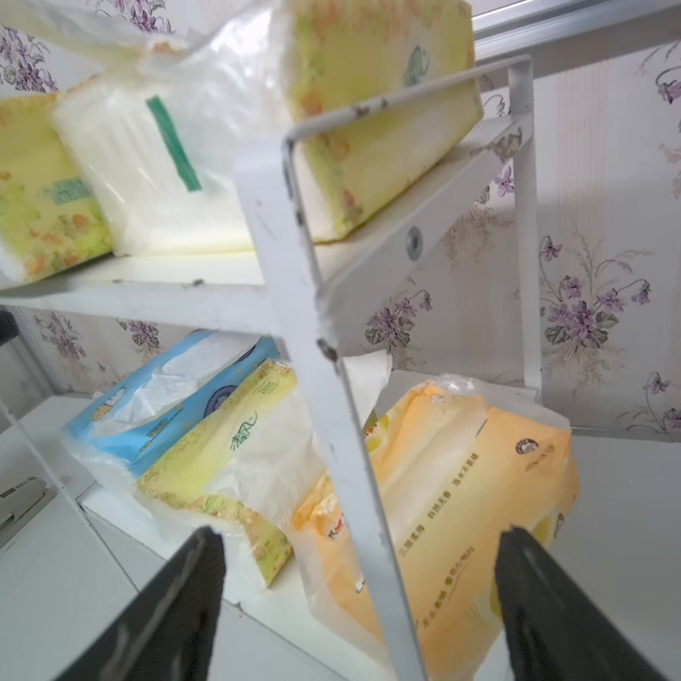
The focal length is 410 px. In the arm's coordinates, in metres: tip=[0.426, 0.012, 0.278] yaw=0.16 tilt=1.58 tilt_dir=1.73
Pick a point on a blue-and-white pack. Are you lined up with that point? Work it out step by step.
Blue-and-white pack: pixel (153, 406)
Where the gripper would land if lowered straight down: (355, 548)
Gap right in the picture ~ -0.148 m
Gap up in the picture ~ 0.152 m
Picture right, in the arm's axes = (cos(yaw), sin(yaw)) = (cos(0.16), sin(0.16)) = (0.987, 0.159)
Picture up, in the arm's axes = (-sin(yaw), cos(yaw)) = (-0.159, 0.987)
Move = gap right * picture right + gap up * picture up = -0.148 * (0.987, 0.159) + 0.152 * (-0.159, 0.987) = (-0.170, 0.126) m
New position = tip + move = (0.426, 0.012) + (-0.170, 0.126) = (0.256, 0.138) m
Distance to move = sqrt((-0.170)**2 + 0.126**2) = 0.212 m
Lined up (within 0.02 m)? 0.212 >= 0.02, so no
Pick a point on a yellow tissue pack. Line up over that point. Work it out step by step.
Yellow tissue pack: pixel (474, 468)
Where the gripper would land if lowered straight down: (355, 548)
Gap right in the picture ~ 0.045 m
Gap up in the picture ~ 0.088 m
Picture right, in the arm's axes = (cos(yaw), sin(yaw)) = (cos(0.16), sin(0.16)) = (0.987, 0.159)
Picture up, in the arm's axes = (-sin(yaw), cos(yaw)) = (-0.159, 0.987)
Move = gap right * picture right + gap up * picture up = 0.045 * (0.987, 0.159) + 0.088 * (-0.159, 0.987) = (0.030, 0.094) m
New position = tip + move = (0.426, 0.012) + (0.030, 0.094) = (0.456, 0.106) m
Distance to move = sqrt(0.030**2 + 0.094**2) = 0.099 m
Lined up already (within 0.02 m)? 0.099 >= 0.02, so no
